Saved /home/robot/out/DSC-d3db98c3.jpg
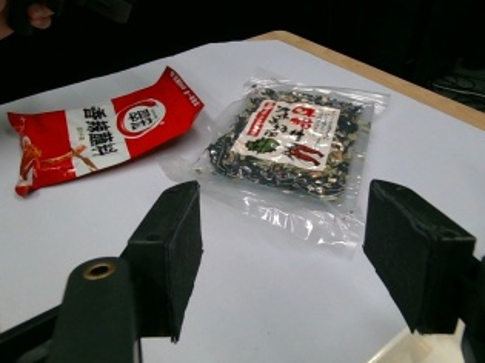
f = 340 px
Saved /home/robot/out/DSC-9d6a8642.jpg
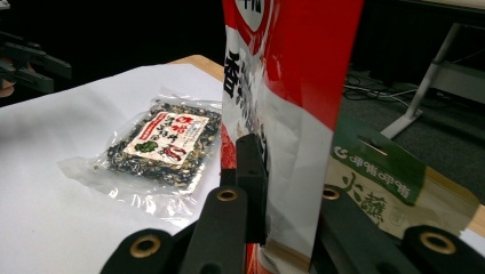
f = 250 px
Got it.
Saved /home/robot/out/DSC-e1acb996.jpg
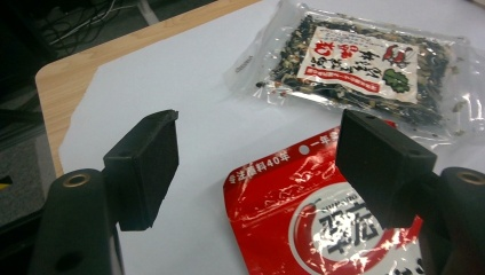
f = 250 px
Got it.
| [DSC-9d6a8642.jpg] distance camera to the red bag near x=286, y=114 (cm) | 5.9 |
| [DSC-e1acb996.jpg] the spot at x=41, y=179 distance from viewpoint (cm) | 98.3 |
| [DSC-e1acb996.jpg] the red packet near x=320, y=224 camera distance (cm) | 18.8 |
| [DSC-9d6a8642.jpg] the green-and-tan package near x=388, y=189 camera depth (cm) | 17.8 |
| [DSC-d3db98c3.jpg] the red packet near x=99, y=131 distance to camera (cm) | 41.4 |
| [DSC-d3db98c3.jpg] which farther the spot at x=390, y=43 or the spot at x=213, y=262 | spot at x=390, y=43 |
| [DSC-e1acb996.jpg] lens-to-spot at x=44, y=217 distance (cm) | 5.7 |
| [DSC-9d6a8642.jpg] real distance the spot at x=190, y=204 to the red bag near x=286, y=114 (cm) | 29.2 |
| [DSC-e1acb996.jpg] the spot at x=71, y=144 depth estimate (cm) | 25.4 |
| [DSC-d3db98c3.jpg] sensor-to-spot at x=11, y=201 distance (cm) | 34.5 |
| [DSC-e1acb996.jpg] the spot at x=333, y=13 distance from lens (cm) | 33.6 |
